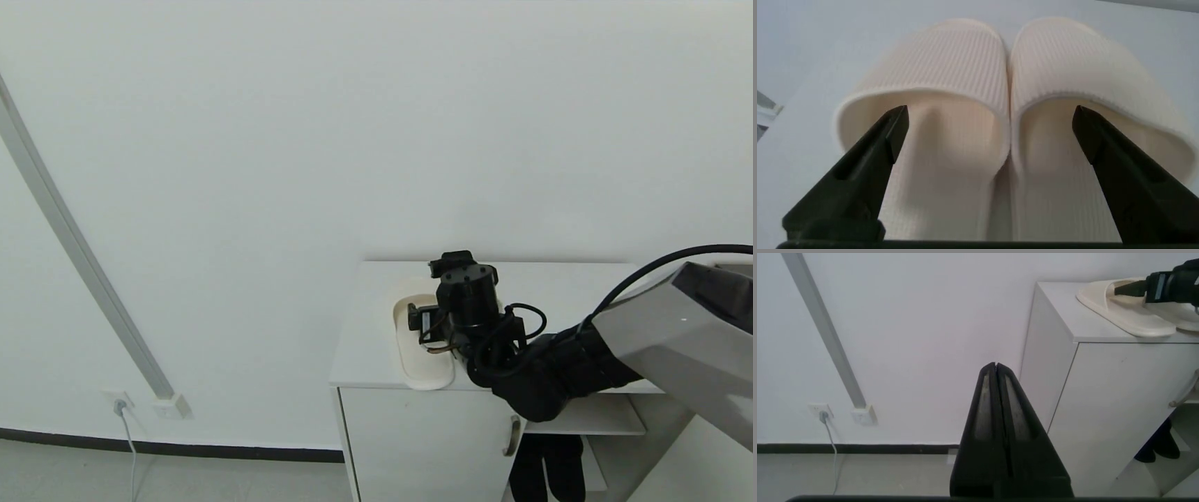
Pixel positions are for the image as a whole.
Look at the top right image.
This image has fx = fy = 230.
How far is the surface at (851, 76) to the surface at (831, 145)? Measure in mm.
73 mm.

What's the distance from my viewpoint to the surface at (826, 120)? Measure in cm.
19.2 cm.

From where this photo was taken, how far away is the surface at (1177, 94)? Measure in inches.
7.5 in.

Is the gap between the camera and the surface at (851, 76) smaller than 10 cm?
No.

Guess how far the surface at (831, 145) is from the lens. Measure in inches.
7.0 in.

